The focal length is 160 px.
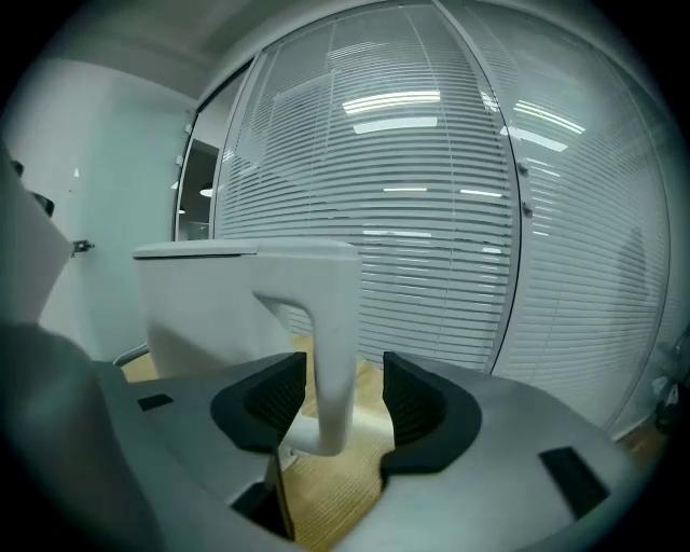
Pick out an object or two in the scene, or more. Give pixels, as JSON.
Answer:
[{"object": "handle", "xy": [330, 346]}]

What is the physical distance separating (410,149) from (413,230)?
22.4 centimetres

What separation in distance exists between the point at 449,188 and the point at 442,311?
0.305 m

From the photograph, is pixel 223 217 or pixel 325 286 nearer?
pixel 325 286

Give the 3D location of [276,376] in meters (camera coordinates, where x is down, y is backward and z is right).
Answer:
(0.047, -0.064, -0.031)

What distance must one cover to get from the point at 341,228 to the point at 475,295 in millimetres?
392

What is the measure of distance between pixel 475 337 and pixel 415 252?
0.273 m

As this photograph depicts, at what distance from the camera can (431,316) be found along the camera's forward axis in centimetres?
37.7

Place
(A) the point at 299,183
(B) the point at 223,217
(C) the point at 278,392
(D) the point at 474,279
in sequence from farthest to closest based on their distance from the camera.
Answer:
1. (B) the point at 223,217
2. (A) the point at 299,183
3. (D) the point at 474,279
4. (C) the point at 278,392

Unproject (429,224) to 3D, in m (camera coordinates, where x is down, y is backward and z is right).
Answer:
(-0.117, -0.361, 0.205)

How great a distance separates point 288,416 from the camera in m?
0.071

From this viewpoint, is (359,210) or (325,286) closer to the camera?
(325,286)

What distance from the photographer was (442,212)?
347 mm

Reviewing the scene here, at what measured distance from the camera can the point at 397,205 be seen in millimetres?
386

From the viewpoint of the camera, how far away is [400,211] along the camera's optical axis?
384mm

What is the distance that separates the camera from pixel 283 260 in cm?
7.4

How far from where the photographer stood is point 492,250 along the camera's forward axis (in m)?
0.308

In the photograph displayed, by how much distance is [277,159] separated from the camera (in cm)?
51.1
